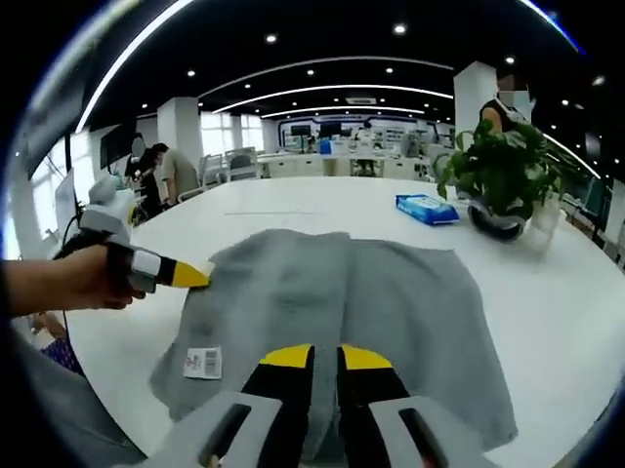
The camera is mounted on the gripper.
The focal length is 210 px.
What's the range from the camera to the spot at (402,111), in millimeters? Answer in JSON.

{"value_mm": 4937}

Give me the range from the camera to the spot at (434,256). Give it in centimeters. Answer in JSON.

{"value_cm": 31}

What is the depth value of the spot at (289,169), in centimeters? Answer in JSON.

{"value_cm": 264}

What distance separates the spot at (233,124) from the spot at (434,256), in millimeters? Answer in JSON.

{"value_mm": 6850}

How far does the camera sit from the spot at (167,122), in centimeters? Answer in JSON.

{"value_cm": 264}

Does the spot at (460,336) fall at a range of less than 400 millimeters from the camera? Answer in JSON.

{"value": true}

